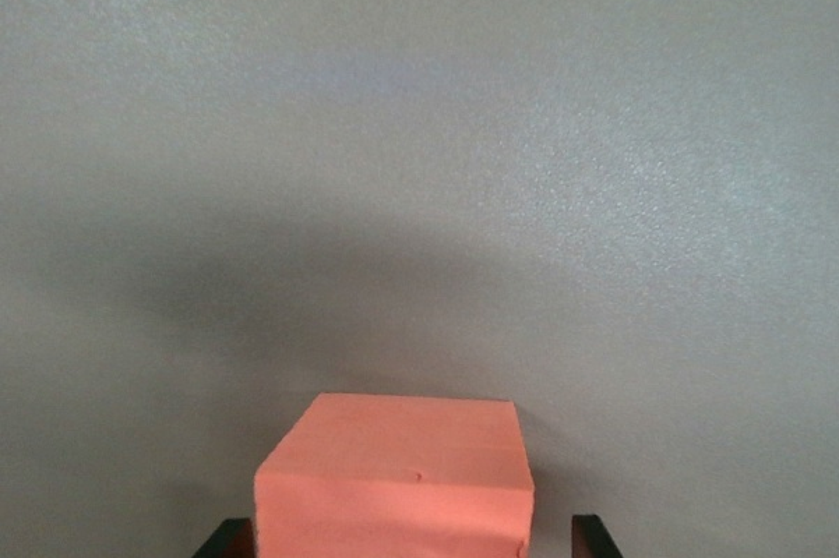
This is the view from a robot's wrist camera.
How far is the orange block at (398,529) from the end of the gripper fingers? 51mm
